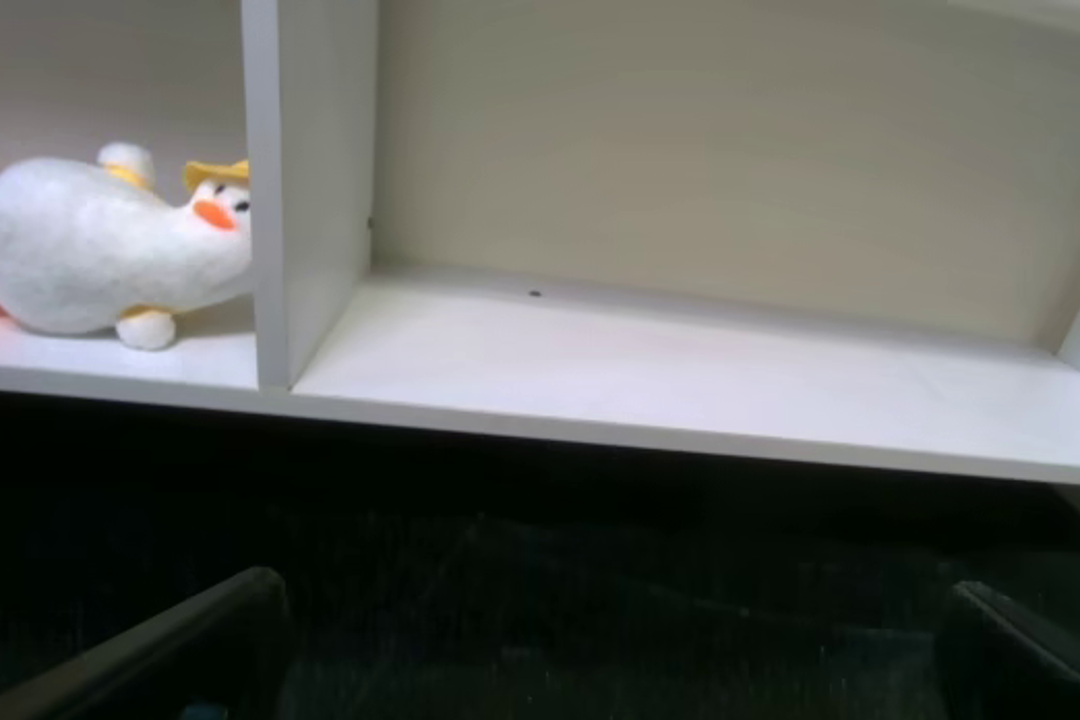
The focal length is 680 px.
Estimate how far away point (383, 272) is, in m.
0.457
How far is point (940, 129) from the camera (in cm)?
46.7
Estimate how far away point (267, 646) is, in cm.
9.1
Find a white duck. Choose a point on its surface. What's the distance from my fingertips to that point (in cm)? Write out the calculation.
Where the fingertips would meet: at (615, 587), depth ≈ 9.9 cm
White duck: at (100, 259), depth ≈ 29.3 cm
Forward = object depth - fingertip depth = 29.3 - 9.9 = 19.4 cm
Right of the fingertips ≈ -22.3 cm
Down from the fingertips ≈ -8.3 cm
Distance = √(forward² + right² + down²) = √(19.4² + (-22.3)² + (-8.3)²) = 30.7 cm
